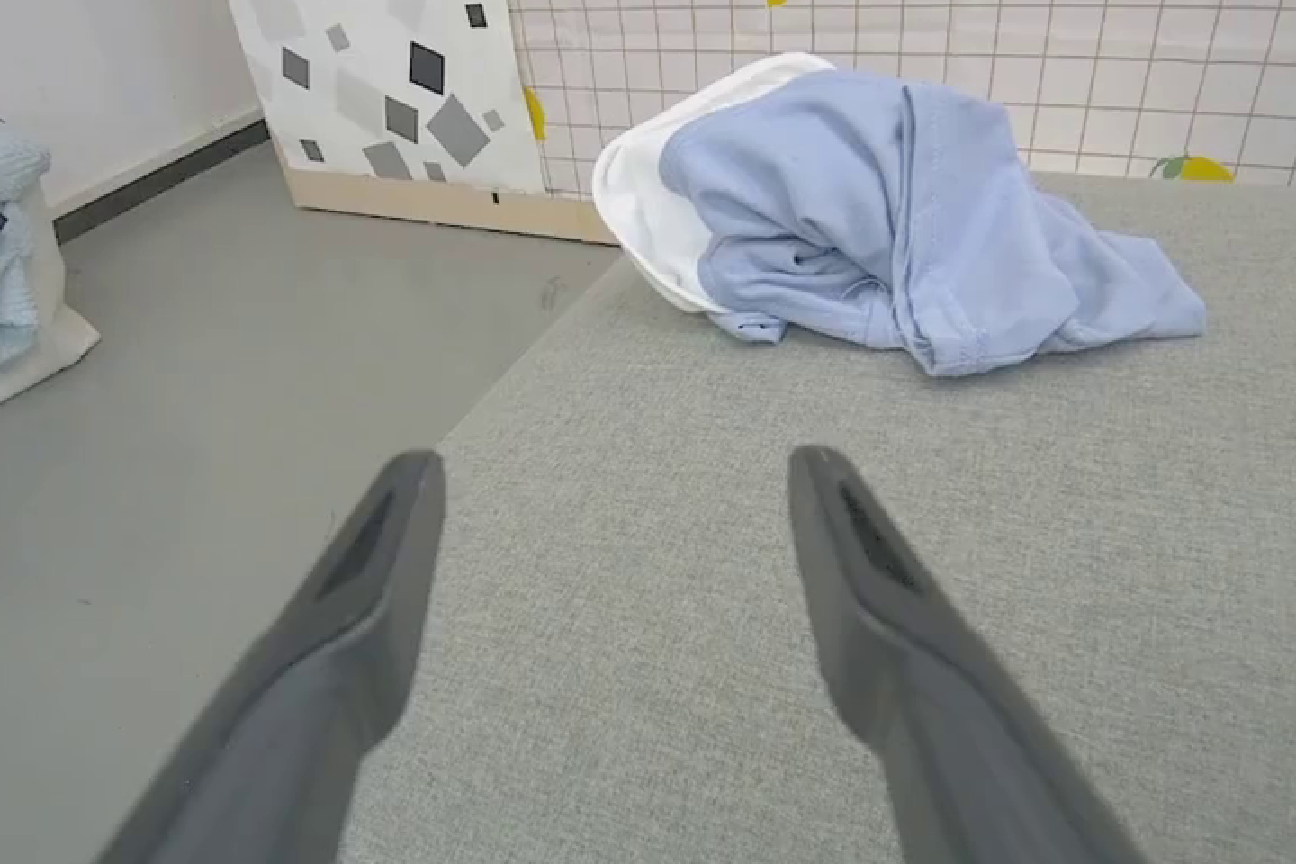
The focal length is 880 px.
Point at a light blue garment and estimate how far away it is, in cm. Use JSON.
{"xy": [891, 242], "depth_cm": 37.9}
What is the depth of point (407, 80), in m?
1.30
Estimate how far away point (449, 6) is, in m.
1.19
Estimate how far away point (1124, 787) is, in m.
0.23
